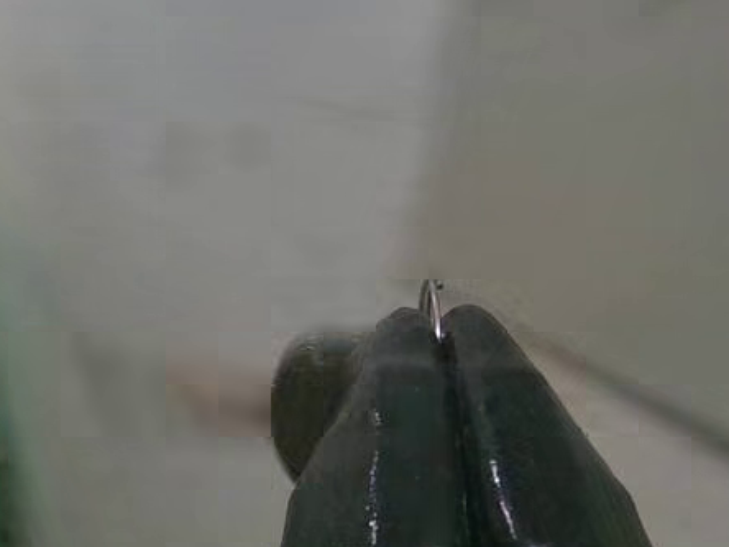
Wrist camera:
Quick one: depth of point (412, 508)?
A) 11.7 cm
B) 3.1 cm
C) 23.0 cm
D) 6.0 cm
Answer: D) 6.0 cm
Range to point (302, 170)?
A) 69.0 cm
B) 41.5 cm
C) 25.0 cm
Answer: B) 41.5 cm
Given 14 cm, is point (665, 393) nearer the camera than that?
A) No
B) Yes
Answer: A) No
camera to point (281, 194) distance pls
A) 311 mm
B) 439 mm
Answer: B) 439 mm
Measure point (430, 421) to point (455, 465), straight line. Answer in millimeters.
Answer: 5 mm
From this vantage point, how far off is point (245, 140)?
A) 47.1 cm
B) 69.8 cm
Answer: A) 47.1 cm
